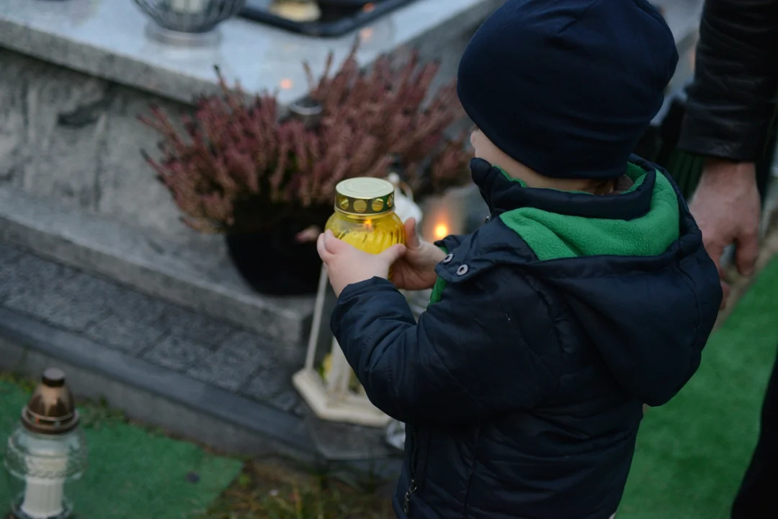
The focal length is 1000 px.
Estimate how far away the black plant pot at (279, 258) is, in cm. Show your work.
Edge pixels: (230, 258), (319, 258)
Physical size ~ 30.4 cm
Apparent size = 319 - 230 = 89 px
Depth = focal length * physical size / apparent size = 1000 * 30.4 / 89 = 341.6 cm
